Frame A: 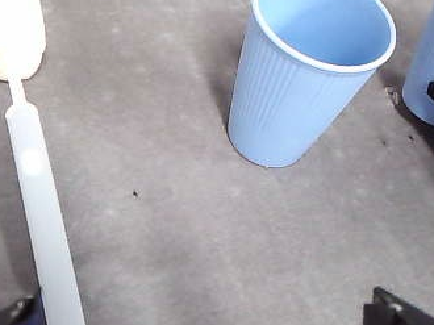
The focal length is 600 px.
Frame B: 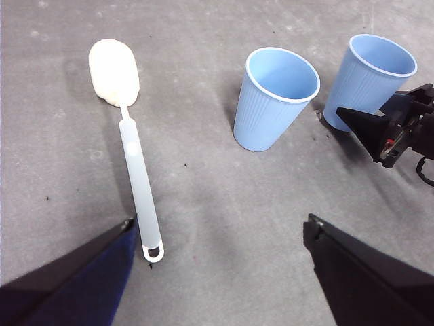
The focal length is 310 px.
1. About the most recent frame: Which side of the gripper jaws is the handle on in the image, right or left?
Left
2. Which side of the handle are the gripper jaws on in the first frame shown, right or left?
Right
